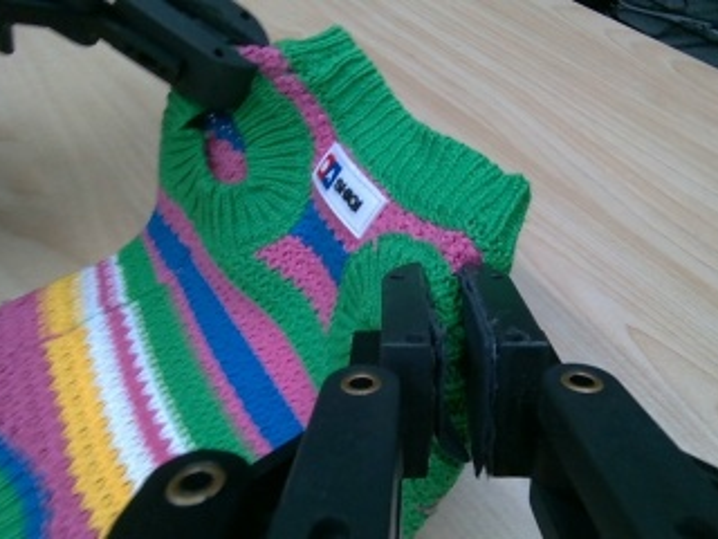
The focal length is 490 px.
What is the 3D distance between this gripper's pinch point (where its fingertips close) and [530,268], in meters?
0.10

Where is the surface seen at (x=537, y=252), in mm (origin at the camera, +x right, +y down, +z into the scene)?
(77, -7, 204)

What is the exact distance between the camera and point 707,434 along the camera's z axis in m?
0.15

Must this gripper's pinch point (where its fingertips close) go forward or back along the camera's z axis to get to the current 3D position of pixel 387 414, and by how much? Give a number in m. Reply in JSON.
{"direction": "back", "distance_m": 0.050}

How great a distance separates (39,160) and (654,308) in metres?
0.30

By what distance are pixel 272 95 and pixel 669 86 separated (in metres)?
0.23

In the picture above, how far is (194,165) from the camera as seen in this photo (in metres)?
0.18

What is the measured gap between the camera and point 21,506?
161 mm

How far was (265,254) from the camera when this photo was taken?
179mm

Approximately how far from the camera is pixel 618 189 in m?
0.22

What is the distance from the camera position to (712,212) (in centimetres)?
20.6

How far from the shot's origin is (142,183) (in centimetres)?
24.9

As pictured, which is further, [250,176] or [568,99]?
[568,99]

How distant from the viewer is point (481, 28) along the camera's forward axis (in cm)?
31.3

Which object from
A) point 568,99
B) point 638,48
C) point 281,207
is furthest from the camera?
point 638,48

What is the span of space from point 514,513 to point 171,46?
175 millimetres

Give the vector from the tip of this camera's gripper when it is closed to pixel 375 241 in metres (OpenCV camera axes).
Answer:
(-0.015, -0.014, 0.013)

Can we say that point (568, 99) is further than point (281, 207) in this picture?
Yes

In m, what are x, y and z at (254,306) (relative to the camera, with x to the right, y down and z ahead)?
(-0.038, 0.014, 0.183)

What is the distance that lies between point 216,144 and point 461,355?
128mm

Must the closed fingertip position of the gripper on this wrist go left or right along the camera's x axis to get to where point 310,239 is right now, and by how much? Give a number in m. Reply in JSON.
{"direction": "left", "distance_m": 0.035}

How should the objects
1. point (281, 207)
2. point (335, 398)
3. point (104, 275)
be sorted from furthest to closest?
point (104, 275)
point (281, 207)
point (335, 398)

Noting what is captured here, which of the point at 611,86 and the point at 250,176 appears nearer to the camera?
the point at 250,176

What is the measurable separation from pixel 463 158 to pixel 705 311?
0.13 m

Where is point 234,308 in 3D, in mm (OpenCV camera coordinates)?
(-46, 15, 187)

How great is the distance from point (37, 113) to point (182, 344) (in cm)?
19.4

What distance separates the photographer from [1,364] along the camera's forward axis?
19.1 centimetres
